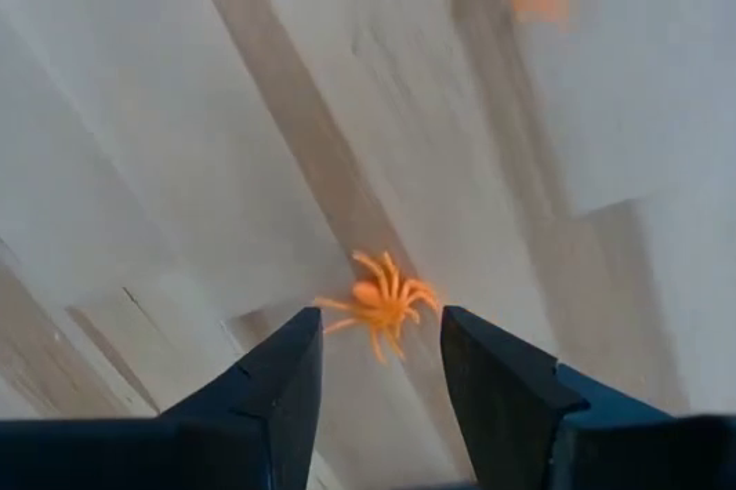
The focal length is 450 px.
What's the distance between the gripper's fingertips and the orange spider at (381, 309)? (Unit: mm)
17 millimeters
